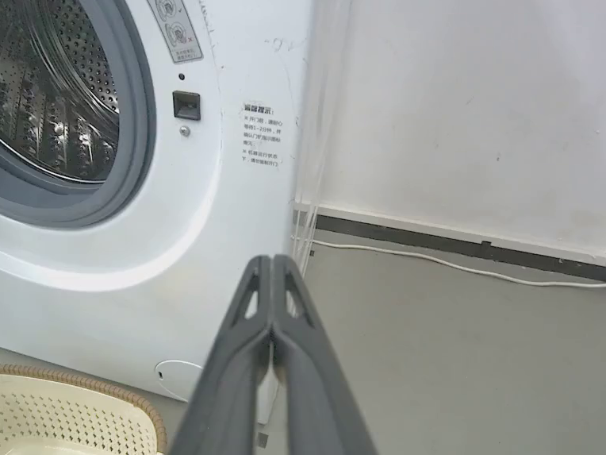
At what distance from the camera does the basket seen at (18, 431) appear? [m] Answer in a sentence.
The distance between the lens and the basket seen at (18, 431) is 0.497m.
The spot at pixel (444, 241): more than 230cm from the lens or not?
Nope
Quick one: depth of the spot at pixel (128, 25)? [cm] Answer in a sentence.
Looking through the camera, the spot at pixel (128, 25) is about 28.9cm away.
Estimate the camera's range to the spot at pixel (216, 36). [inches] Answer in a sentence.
Seen from the camera, the spot at pixel (216, 36) lies at a depth of 10.3in.
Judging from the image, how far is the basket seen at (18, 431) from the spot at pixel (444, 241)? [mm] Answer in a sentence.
A straight line from the basket seen at (18, 431) to the spot at pixel (444, 241) would be 907mm long.
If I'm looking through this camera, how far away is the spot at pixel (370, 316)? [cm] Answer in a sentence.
The z-distance from the camera to the spot at pixel (370, 316) is 79.6cm.
